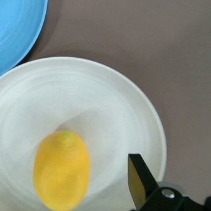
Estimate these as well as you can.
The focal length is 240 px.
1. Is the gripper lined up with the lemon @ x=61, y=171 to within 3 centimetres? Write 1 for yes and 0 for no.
0
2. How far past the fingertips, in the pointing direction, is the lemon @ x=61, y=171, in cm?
6.3 centimetres
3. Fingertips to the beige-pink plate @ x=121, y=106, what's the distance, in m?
0.121 metres
